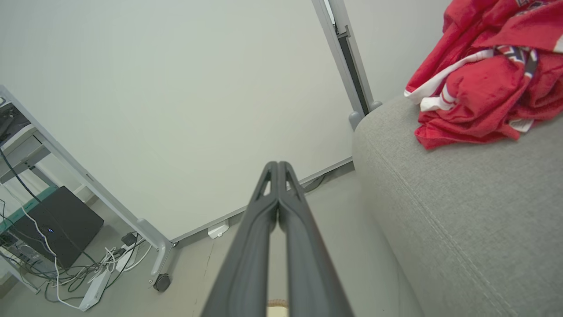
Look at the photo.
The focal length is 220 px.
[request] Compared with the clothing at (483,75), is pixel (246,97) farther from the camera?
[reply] Yep.
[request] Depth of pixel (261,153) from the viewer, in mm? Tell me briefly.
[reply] In this image, the depth of pixel (261,153) is roughly 806 mm.
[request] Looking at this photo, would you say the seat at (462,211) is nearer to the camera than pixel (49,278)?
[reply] Yep.
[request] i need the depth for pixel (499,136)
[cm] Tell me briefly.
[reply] Relative to the camera, pixel (499,136) sits at a depth of 23.0 cm.
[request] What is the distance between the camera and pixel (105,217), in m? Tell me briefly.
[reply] Pixel (105,217) appears at a camera distance of 2.082 m.
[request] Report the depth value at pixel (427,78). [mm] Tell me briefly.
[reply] The estimated depth of pixel (427,78) from the camera is 321 mm.
